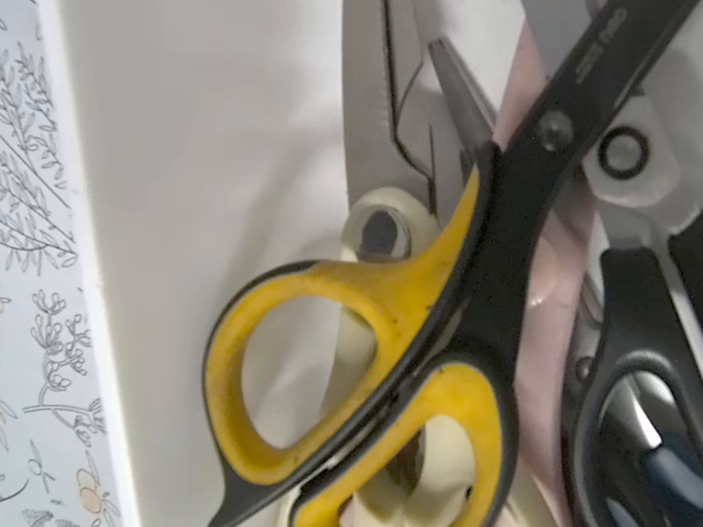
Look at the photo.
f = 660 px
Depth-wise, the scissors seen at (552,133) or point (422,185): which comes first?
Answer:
scissors seen at (552,133)
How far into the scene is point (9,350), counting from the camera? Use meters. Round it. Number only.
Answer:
0.28
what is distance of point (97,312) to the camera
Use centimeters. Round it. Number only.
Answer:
14
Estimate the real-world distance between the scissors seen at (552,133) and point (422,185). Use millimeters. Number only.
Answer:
34
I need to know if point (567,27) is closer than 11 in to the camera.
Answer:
yes
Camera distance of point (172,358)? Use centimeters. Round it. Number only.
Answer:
15
